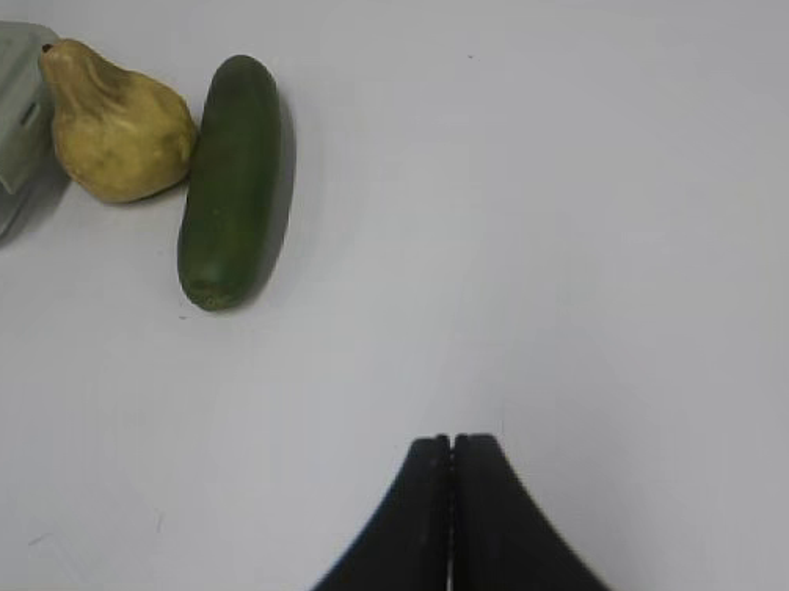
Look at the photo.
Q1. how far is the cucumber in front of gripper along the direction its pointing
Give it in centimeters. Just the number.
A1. 27.4

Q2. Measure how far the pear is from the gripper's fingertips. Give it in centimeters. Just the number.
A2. 35.3

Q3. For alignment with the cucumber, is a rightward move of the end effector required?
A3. No.

